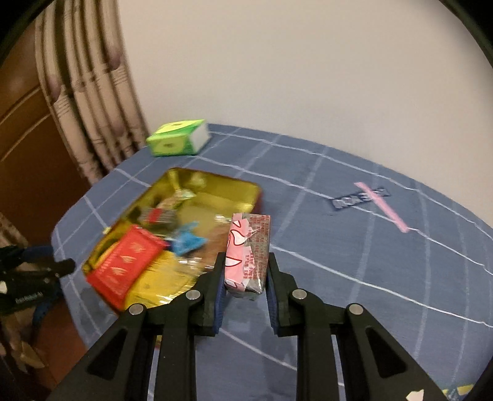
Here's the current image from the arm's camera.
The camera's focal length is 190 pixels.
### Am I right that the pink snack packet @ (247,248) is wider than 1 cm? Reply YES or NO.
YES

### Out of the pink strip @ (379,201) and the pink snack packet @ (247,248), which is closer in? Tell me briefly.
The nearer one is the pink snack packet.

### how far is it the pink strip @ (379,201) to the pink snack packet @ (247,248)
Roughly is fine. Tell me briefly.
About 30 cm, straight-line.

